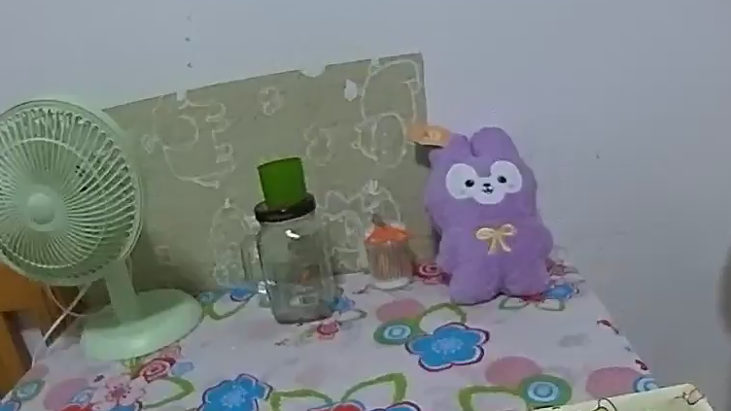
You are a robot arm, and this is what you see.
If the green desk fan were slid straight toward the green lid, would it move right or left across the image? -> Right
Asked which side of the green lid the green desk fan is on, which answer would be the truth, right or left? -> Left
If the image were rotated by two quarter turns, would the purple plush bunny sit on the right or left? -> Left
